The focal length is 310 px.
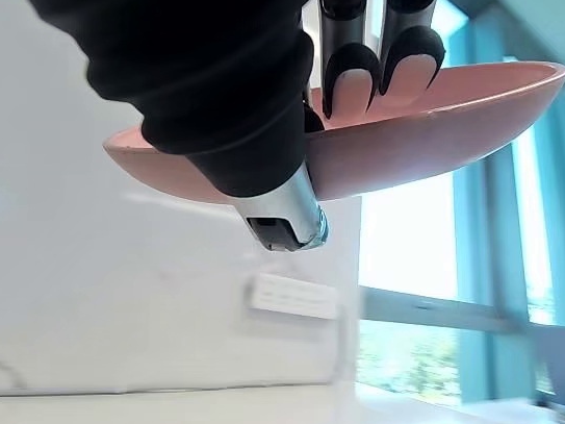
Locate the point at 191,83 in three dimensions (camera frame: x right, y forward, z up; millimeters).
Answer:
(-14, 48, 19)

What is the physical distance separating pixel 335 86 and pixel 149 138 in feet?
0.281

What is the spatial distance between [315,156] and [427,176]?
1.63 inches

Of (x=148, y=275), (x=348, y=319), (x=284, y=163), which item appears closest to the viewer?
(x=284, y=163)

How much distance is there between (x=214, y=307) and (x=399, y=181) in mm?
542

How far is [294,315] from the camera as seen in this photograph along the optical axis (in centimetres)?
67.9

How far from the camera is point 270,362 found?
2.096ft

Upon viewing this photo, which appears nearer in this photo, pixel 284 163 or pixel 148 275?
pixel 284 163

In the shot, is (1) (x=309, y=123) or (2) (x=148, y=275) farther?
(2) (x=148, y=275)

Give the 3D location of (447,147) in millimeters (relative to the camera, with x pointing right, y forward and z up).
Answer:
(50, 95, 19)

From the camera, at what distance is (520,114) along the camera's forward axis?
97mm

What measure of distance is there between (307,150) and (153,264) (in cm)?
51.5

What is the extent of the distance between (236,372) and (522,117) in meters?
0.623

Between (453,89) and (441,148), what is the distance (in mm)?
117

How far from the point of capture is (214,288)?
23.28 inches

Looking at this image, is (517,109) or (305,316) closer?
(517,109)

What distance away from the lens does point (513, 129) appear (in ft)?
0.330

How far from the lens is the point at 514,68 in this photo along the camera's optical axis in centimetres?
16.6

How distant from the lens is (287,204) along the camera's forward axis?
0.093m

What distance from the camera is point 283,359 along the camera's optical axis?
2.155 ft

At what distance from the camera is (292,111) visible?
0.066 metres

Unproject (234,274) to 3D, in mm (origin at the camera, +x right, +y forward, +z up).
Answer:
(-93, 614, -122)

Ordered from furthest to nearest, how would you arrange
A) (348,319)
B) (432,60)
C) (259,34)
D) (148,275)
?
1. (348,319)
2. (148,275)
3. (432,60)
4. (259,34)
